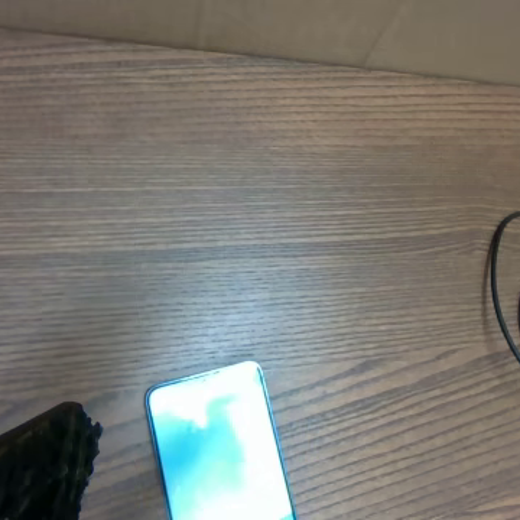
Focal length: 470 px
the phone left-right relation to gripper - Left.
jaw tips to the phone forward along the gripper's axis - 154 mm.
